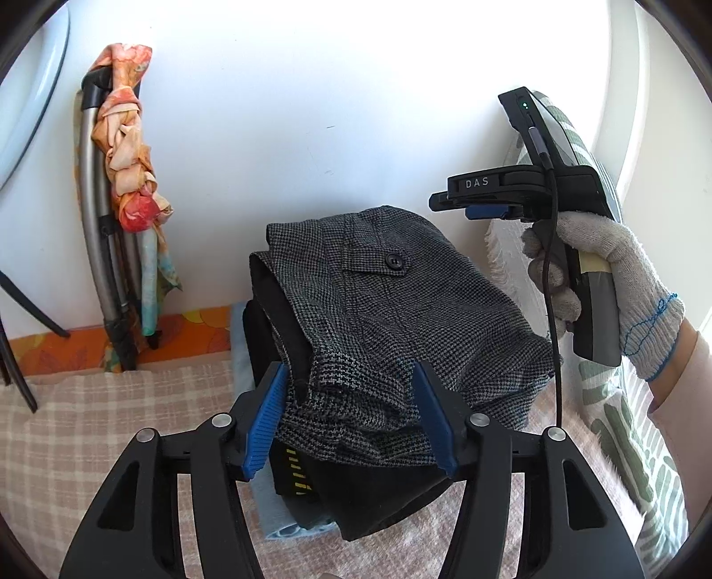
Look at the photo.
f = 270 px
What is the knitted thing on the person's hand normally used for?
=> Covering and protecting the hand
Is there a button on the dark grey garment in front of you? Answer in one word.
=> Yes
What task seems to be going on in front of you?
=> Clothes are being folded or stacked in a pile on a bed using hand-held grippers.
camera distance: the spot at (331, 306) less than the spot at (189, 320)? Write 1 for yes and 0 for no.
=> 1
